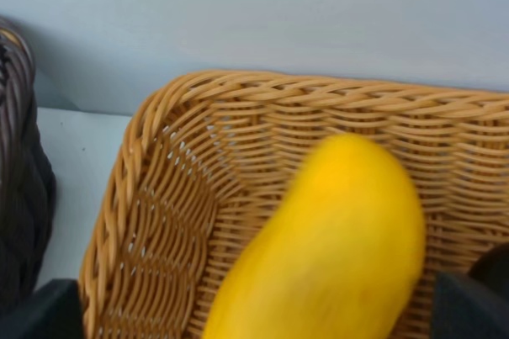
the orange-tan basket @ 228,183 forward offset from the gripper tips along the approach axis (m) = 0.21
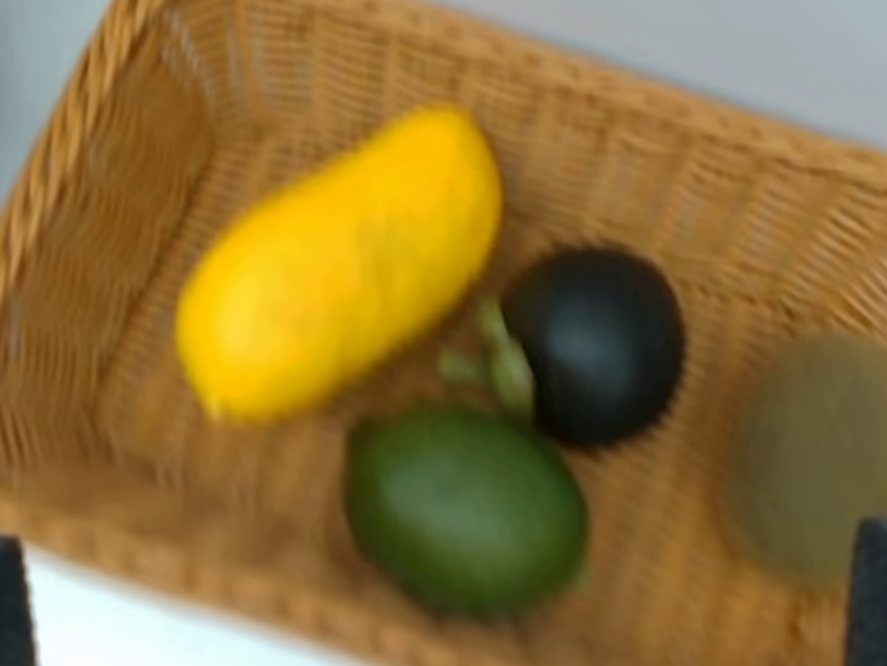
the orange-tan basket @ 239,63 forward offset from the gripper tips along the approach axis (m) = 0.32
